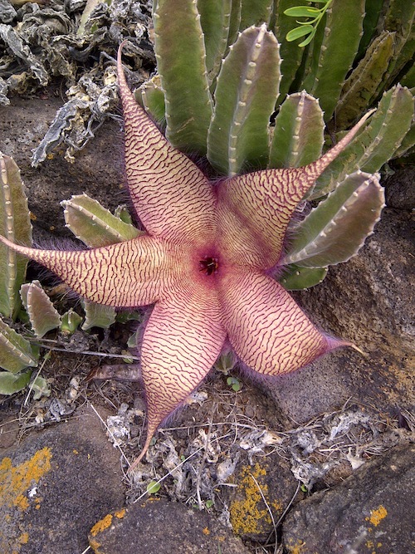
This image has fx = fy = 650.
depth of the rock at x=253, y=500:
418 millimetres
